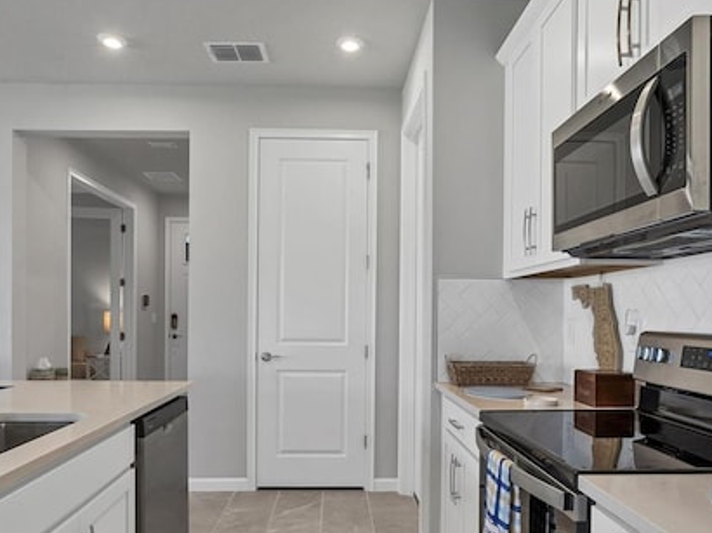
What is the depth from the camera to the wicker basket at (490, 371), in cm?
266.2
